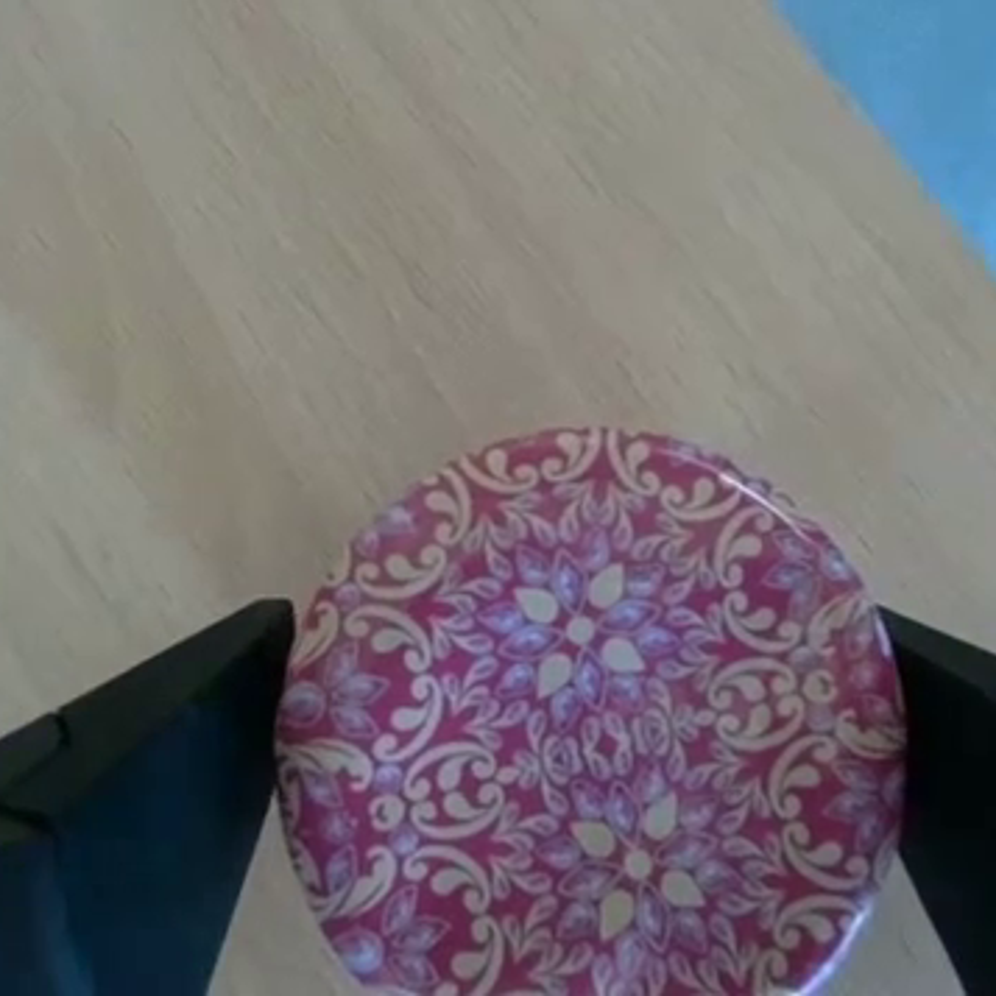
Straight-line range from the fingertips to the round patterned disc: 24 mm.
